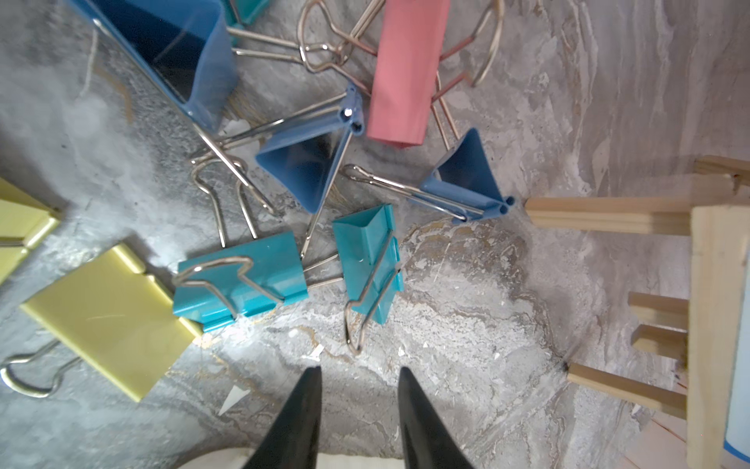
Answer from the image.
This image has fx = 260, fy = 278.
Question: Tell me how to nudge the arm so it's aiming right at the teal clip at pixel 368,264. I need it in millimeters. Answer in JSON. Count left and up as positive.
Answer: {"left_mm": -3, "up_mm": 16}

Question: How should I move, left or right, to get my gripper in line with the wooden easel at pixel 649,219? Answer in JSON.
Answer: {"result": "right"}

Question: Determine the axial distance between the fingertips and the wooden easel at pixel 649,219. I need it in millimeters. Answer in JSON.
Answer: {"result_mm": 68}

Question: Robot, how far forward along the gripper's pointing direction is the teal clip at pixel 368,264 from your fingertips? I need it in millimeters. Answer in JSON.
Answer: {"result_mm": 47}

